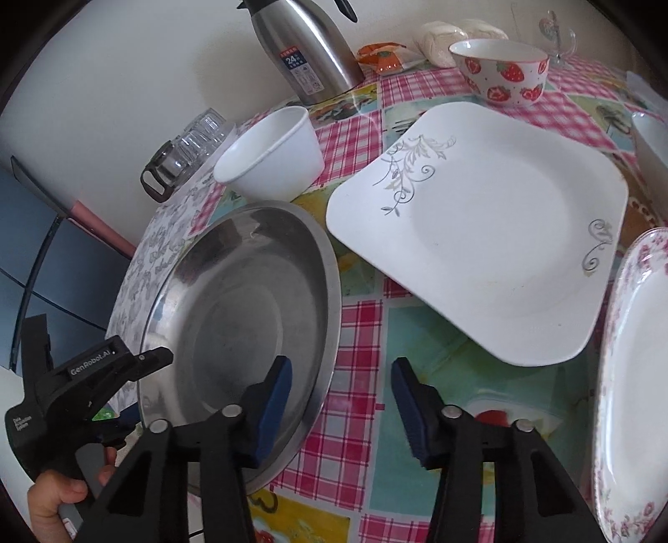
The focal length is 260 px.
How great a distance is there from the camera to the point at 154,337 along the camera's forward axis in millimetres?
220

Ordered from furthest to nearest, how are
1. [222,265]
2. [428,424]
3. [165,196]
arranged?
[165,196], [222,265], [428,424]

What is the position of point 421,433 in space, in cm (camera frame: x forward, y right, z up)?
(7.1, 2.7, -4.4)

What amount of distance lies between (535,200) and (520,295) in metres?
0.072

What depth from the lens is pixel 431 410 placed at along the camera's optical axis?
0.078 metres

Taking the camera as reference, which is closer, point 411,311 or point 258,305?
point 411,311

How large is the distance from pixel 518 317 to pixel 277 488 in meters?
0.165

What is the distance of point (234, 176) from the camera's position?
0.613 feet

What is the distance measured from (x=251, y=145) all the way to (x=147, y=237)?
438 mm

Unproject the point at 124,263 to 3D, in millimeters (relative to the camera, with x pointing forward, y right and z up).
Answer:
(1083, -1226, 180)

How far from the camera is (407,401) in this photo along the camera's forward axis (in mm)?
90

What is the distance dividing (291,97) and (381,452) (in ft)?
2.039

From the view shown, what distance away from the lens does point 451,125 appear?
158mm

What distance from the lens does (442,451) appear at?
0.204ft

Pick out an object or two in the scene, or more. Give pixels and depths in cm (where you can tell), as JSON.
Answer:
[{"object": "floral round plate", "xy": [634, 376]}, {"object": "plain white bowl", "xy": [270, 154], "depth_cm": 18.0}, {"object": "round steel plate", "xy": [234, 300], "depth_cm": 21.2}, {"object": "steel thermos", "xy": [305, 49]}, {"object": "square white plate", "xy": [480, 233], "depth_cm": 13.2}, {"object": "strawberry bowl", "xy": [501, 70]}]

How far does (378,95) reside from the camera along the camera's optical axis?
0.274 metres

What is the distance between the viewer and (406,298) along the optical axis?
0.473 ft

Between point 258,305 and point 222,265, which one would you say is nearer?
point 258,305
